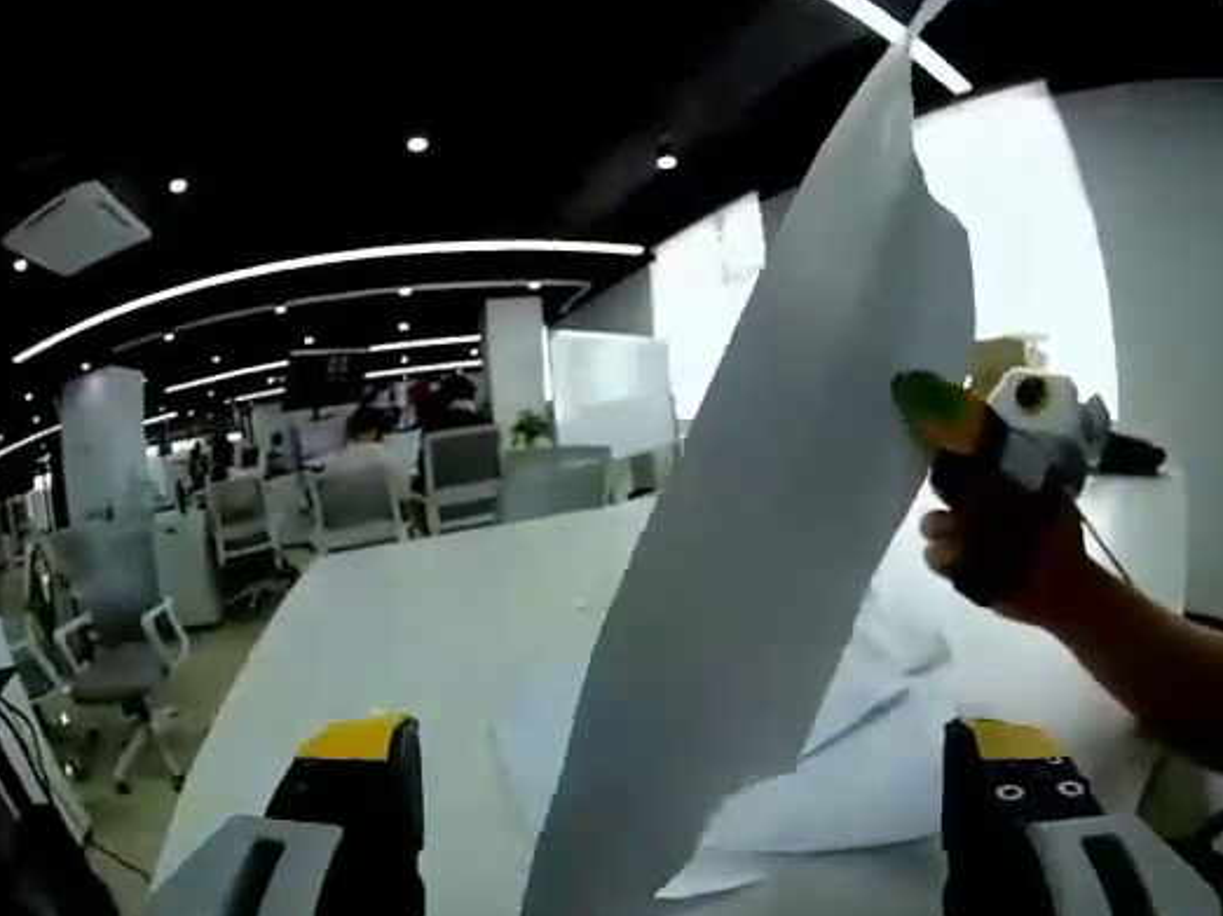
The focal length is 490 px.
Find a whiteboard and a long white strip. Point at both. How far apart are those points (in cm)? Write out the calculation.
Whiteboard: pixel (615, 401), depth ~ 232.0 cm
Long white strip: pixel (432, 247), depth ~ 332.5 cm
Offset across the image ~ 232.5 cm
Depth offset = 332.5 - 232.0 = 100.5 cm
Total distance = sqrt(offset across the image**2 + depth offset**2) = sqrt(232.5**2 + 100.5**2) = 253.3 cm
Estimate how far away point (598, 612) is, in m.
0.57
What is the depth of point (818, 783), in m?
0.26
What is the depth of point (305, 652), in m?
0.45
